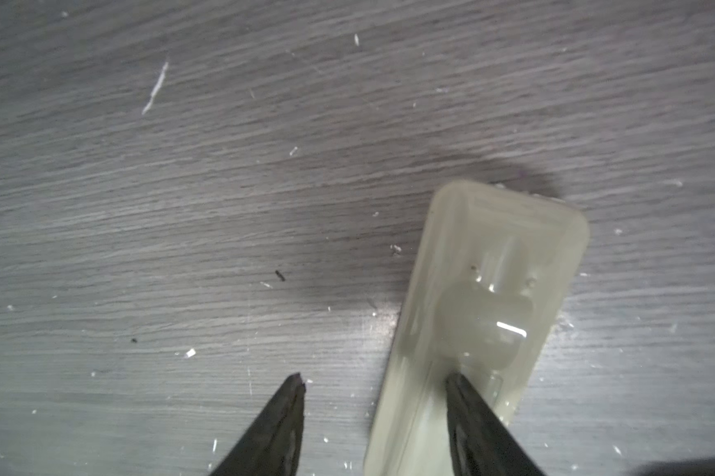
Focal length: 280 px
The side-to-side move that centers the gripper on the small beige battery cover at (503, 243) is 0.042 metres right.
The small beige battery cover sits 0.086 metres from the camera.
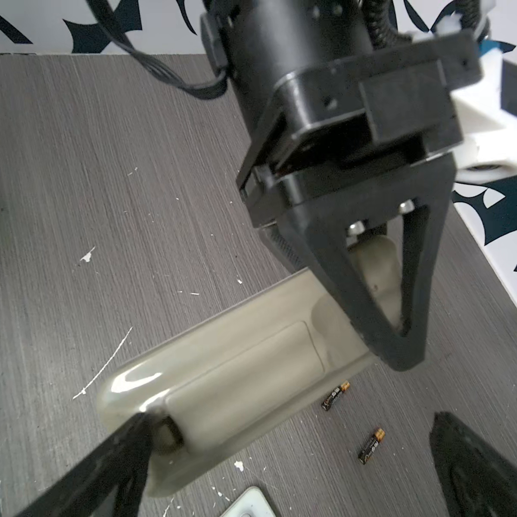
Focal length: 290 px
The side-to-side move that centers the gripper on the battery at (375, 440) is 0.101 metres right.
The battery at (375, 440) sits 0.350 metres from the camera.
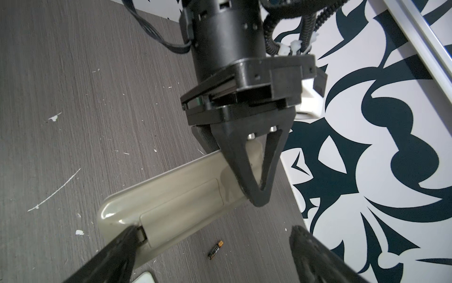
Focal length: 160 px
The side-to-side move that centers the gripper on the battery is 0.004 metres right.
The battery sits 0.355 metres from the camera.
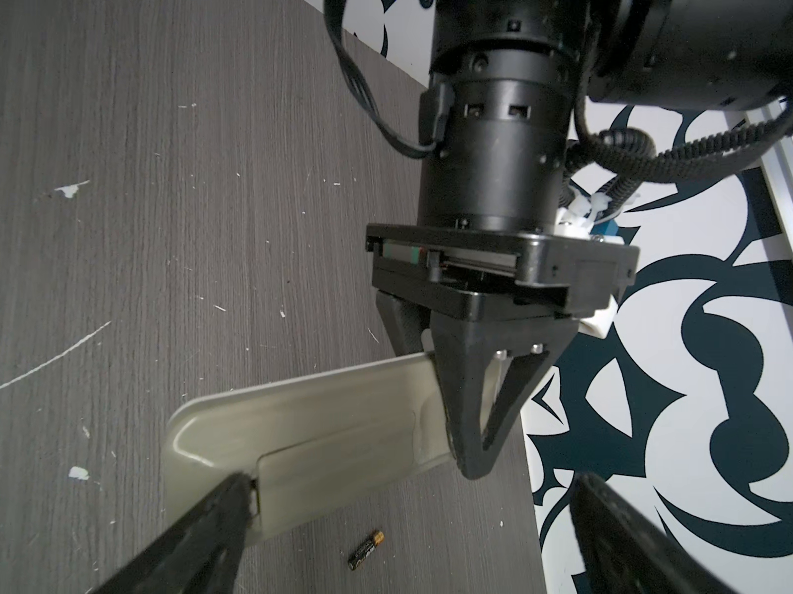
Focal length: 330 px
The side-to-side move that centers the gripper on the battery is 0.039 metres left.
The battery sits 0.360 metres from the camera.
